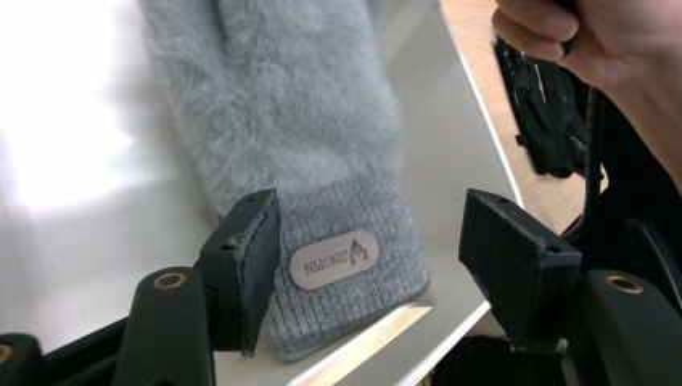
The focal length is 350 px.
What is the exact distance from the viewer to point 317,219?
0.156 metres

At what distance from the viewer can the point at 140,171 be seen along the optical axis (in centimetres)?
16.7

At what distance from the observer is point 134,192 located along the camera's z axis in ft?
0.534

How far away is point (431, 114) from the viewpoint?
0.199m

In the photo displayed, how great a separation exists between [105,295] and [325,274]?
0.093 meters

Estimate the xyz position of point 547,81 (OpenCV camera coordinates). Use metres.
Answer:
(0.319, -0.170, 0.530)

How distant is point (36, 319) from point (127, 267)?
0.111ft

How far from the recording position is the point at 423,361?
0.396ft

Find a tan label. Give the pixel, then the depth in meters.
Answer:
(335, 259), 0.155 meters

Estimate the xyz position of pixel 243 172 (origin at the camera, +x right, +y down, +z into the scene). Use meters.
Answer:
(-0.041, -0.008, 0.151)

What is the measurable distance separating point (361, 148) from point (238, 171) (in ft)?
0.191

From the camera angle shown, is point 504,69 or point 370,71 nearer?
point 370,71

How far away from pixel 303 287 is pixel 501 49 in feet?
1.471

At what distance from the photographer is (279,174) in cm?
15.4

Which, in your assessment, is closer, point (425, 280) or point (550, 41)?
point (425, 280)

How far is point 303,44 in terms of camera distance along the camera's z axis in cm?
16.3

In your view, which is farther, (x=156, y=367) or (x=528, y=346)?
(x=528, y=346)

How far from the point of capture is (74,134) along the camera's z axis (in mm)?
156
